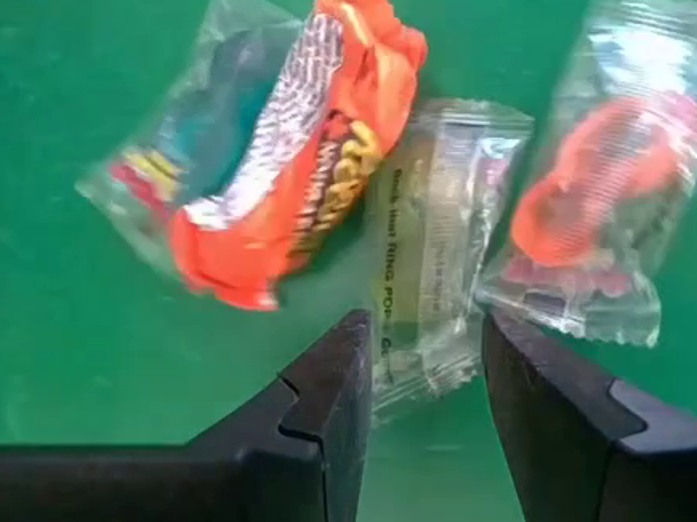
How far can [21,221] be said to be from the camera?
0.161 meters

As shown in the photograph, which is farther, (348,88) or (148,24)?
(148,24)

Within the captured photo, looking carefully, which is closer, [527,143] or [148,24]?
[527,143]

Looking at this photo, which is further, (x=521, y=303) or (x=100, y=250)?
(x=100, y=250)

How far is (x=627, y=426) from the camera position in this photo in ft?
0.194

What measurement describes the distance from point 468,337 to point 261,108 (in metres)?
0.075

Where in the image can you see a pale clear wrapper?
(427, 240)

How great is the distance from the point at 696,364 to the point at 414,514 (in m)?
0.074

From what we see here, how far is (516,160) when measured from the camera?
120 millimetres

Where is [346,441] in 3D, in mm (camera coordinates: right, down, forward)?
(0, 26, 75)

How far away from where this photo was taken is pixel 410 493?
0.126 metres

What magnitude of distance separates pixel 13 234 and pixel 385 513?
0.435ft

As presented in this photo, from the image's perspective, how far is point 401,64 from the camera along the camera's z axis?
0.367 feet

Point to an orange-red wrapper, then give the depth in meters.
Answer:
[314, 143], 0.116 meters

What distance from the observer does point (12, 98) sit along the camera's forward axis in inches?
6.50

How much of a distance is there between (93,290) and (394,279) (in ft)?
0.288

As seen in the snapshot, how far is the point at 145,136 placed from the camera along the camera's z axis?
0.494 ft

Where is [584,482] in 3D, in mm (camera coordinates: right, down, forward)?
(30, 28, 64)

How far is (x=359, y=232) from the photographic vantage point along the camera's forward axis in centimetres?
13.2
